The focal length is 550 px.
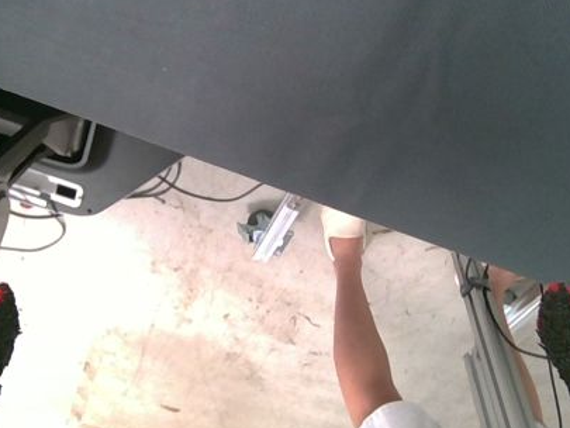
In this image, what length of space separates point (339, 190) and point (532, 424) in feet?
2.455

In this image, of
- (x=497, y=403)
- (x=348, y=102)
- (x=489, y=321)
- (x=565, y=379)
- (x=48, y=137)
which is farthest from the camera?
(x=489, y=321)

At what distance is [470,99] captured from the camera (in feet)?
0.750

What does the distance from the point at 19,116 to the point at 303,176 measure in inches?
24.06

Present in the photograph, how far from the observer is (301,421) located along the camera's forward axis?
1893 mm

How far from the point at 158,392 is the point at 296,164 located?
67.57 inches

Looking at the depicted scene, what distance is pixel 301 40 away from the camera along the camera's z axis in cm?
21.3

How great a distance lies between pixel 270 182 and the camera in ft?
0.848

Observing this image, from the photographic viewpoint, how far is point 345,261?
4.074 feet

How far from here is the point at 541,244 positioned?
27.7 cm

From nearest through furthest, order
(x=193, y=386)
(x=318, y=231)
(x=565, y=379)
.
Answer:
(x=565, y=379)
(x=318, y=231)
(x=193, y=386)

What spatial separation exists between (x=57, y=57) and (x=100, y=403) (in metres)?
1.870

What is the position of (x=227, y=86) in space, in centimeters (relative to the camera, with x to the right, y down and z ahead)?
(-2.5, -5.4, 22.7)

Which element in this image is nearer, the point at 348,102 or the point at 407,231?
the point at 348,102

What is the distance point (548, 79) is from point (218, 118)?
0.135 m

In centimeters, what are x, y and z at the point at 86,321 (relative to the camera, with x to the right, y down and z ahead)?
(-58.4, 31.7, 156.9)

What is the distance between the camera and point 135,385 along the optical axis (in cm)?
177.7

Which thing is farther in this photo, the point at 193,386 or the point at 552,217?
the point at 193,386

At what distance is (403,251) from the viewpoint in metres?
1.362

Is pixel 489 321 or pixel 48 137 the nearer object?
pixel 48 137

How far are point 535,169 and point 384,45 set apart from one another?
0.092 metres

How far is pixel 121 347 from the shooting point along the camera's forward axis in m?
1.648

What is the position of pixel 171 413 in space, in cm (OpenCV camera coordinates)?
(-39.4, 68.3, 187.9)
